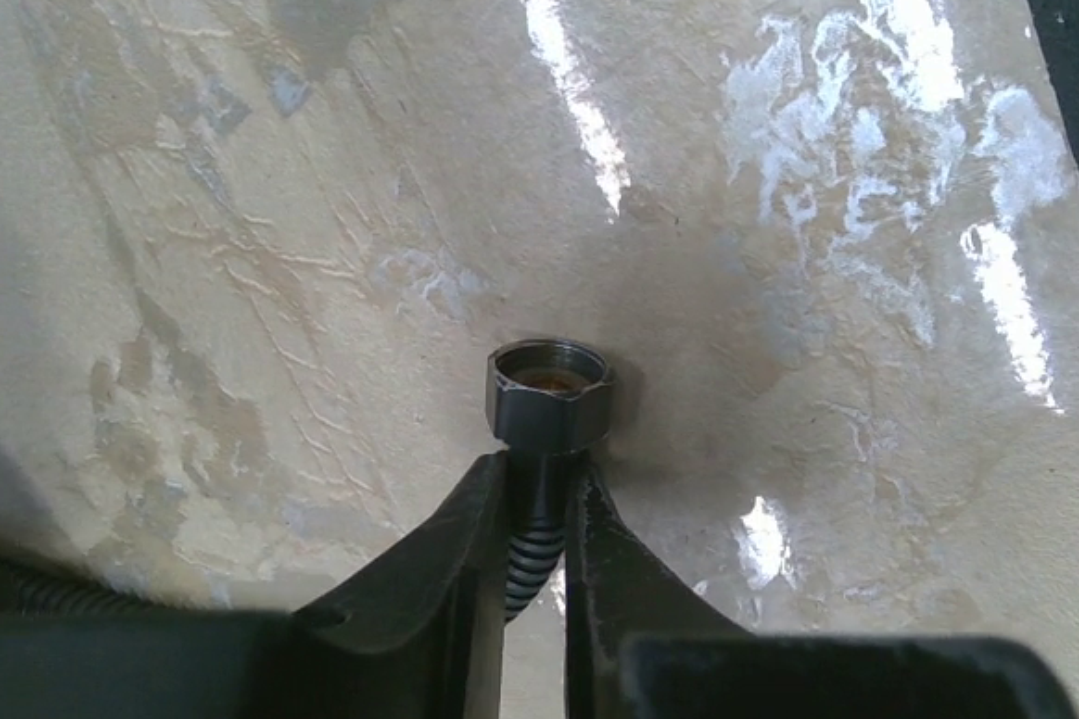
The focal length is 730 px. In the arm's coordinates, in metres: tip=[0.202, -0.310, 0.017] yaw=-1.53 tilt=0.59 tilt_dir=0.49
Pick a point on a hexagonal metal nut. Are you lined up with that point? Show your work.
Hexagonal metal nut: at (549, 388)
Where the gripper would land: (548, 461)
Gap right in the image ≈ 0.005 m
Gap up in the image ≈ 0.023 m
Image right, in the arm's axes = (cos(yaw), sin(yaw)) = (cos(-1.53), sin(-1.53)) = (0.041, -0.999)
Image up, in the arm's axes = (-sin(yaw), cos(yaw)) = (0.999, 0.041)
Move = gap right * image right + gap up * image up = 0.005 * (0.041, -0.999) + 0.023 * (0.999, 0.041) = (0.023, -0.004) m
Goal = tip + move = (0.202, -0.310) + (0.023, -0.004) = (0.225, -0.314) m
Distance to move = sqrt(0.023^2 + (-0.004)^2) = 0.023 m
Lined up (within 0.02 m)? 0.023 >= 0.02, so no
